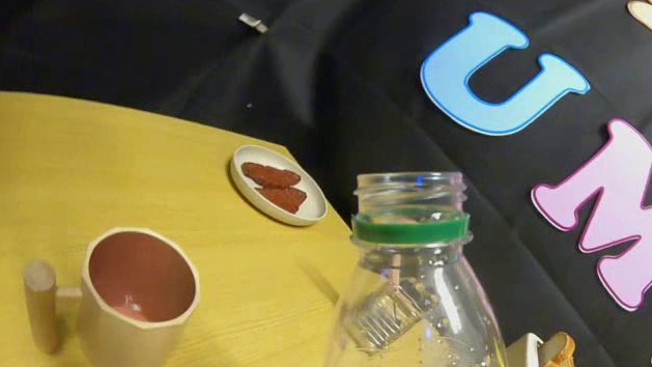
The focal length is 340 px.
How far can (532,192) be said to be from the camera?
0.547m

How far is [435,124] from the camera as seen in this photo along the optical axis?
26.38 inches

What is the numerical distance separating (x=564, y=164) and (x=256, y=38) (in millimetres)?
897

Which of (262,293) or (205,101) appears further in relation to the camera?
(205,101)

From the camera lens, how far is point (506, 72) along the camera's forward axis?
0.608 metres

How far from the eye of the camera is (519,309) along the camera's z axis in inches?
20.44

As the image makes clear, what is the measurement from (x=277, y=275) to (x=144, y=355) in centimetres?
27.6

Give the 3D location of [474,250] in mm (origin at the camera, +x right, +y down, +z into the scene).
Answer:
(280, 141, 588)

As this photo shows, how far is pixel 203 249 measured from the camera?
0.401 m

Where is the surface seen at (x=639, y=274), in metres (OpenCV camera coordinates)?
(0.566, 0.162, 0.405)

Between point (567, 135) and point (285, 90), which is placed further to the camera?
point (285, 90)

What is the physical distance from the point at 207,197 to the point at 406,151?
40.7 centimetres

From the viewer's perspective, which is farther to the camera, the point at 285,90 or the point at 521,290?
the point at 285,90

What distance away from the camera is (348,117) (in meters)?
0.789

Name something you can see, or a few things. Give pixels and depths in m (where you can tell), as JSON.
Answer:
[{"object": "worktop", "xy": [62, 170]}, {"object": "plate", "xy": [278, 185], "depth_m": 0.649}, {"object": "cup", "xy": [137, 300]}, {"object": "uncapped bottle", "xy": [416, 358], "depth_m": 0.075}]

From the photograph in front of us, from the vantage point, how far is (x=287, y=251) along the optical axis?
20.25 inches

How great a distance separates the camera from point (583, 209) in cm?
48.9

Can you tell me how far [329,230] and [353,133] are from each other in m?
0.266
